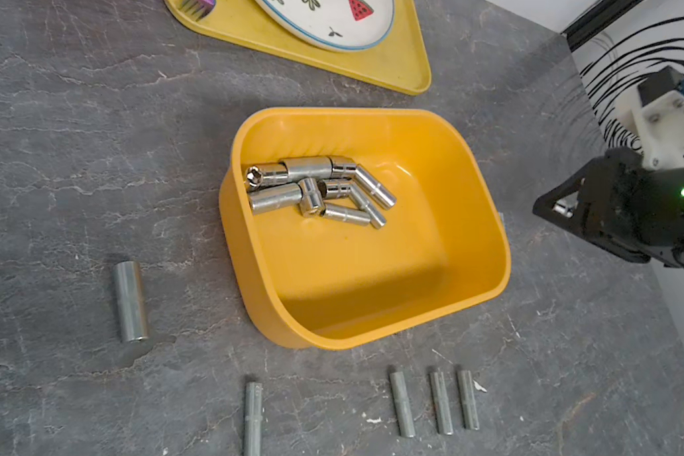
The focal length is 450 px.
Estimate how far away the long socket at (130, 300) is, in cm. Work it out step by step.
Real size: about 4.8 cm
Edge pixels: (124, 261), (136, 340)
Apparent size = sqrt((136 - 124)^2 + (340 - 261)^2) = 80 px
Depth = focal length * real size / apparent size = 450 * 4.8 / 80 = 27.0 cm
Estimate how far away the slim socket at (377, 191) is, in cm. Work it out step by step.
Real size: about 4.7 cm
Edge pixels: (356, 170), (392, 206)
Apparent size = sqrt((392 - 356)^2 + (206 - 170)^2) = 51 px
Depth = focal length * real size / apparent size = 450 * 4.7 / 51 = 41.5 cm
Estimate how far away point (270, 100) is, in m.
0.405
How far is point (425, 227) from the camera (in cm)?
43.6
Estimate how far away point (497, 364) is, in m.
0.427
